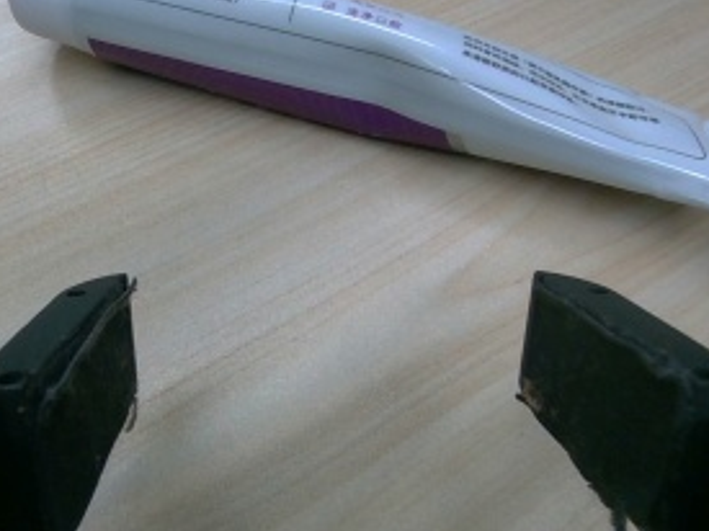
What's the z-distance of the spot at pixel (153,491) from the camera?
108 millimetres
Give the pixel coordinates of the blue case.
blue case not found
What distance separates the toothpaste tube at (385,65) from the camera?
142 millimetres
